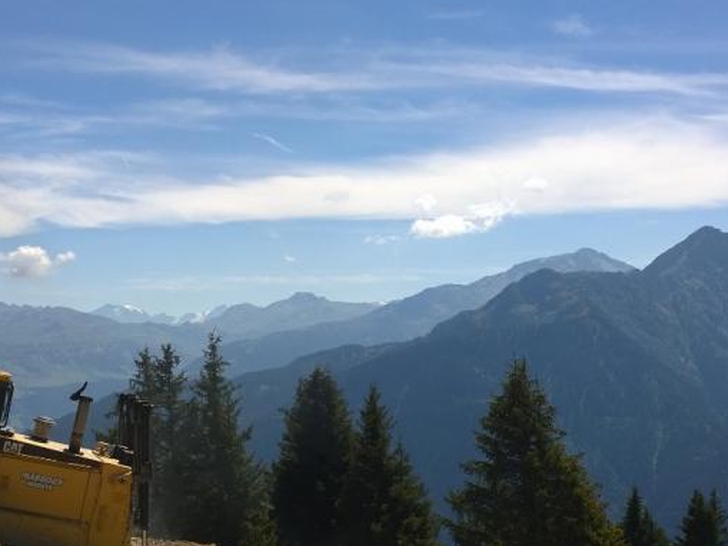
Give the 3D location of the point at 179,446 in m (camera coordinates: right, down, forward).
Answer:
(-6.30, 5.94, 37.08)

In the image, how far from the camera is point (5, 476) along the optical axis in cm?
1232

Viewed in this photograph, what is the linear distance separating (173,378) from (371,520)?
12.3 m

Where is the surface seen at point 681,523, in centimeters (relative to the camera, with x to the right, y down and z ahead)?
(1389, 1103, 4819)

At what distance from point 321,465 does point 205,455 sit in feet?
12.8

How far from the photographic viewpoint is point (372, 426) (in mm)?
35078

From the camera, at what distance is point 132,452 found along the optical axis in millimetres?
12970

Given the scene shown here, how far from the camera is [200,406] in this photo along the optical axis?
1492 inches

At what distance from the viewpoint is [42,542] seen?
12.3 m

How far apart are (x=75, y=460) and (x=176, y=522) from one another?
23.3 meters

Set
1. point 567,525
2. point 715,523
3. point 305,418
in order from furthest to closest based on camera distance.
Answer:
point 715,523 > point 305,418 > point 567,525

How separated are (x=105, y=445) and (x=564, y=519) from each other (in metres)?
14.9

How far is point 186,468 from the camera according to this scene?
3624cm

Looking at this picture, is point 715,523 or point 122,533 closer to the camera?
point 122,533

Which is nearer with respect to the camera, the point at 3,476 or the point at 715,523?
the point at 3,476

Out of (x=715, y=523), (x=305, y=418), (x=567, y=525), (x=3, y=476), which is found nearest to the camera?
(x=3, y=476)

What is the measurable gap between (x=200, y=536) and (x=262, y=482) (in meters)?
3.87

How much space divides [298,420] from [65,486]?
23981 millimetres

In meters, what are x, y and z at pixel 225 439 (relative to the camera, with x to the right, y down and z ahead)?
(-4.68, 5.63, 36.65)

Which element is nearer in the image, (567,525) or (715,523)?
(567,525)

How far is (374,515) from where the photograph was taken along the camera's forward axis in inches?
1340

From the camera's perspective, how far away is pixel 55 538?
40.7 feet

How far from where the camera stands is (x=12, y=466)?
12.4m
